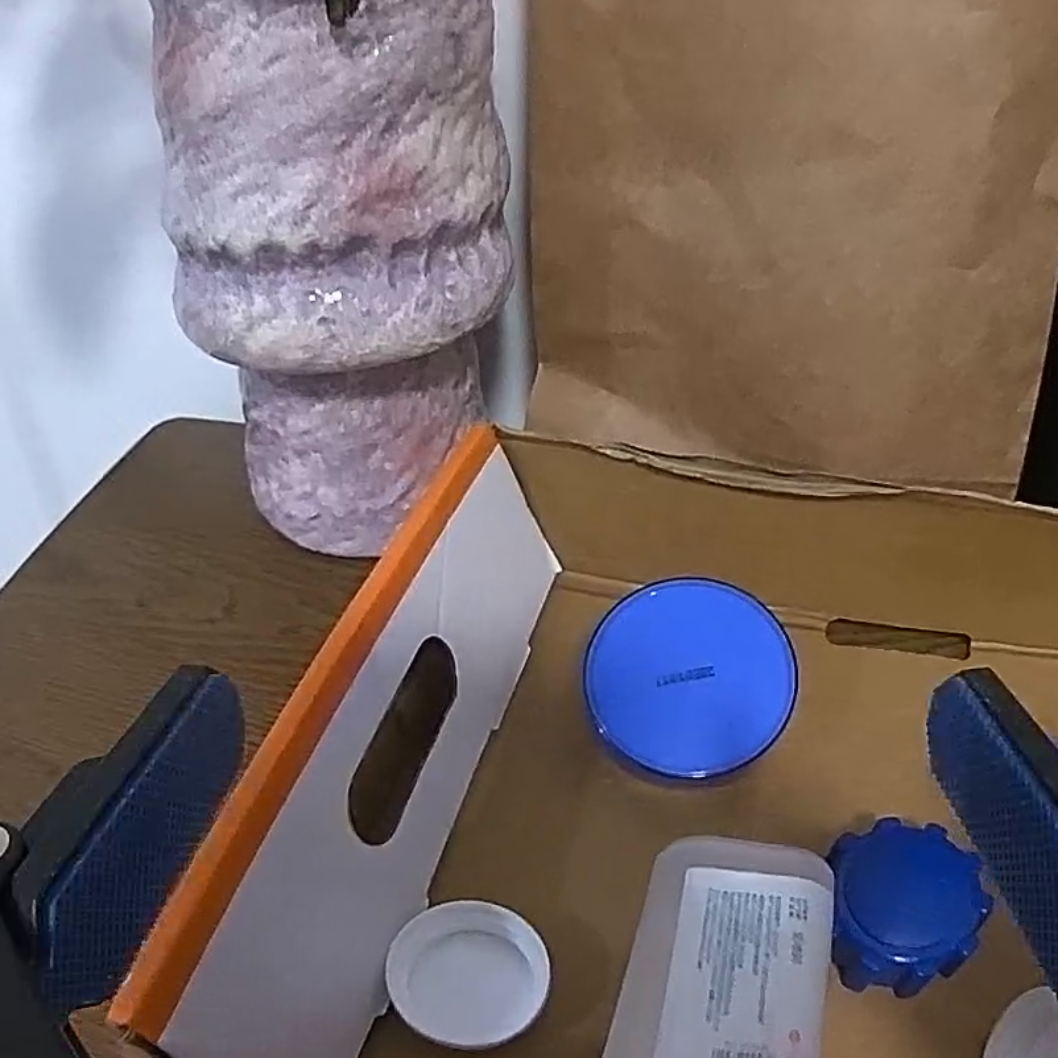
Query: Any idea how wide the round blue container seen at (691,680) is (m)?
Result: Approx. 0.065 metres
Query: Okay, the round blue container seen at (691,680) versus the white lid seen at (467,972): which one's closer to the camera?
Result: The white lid
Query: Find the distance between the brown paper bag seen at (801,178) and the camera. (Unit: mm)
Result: Approx. 259 millimetres
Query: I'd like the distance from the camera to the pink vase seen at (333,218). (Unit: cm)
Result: Approx. 23.0 centimetres
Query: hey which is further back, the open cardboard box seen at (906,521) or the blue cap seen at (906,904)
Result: The open cardboard box
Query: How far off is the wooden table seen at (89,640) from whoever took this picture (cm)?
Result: Approx. 27.0 centimetres
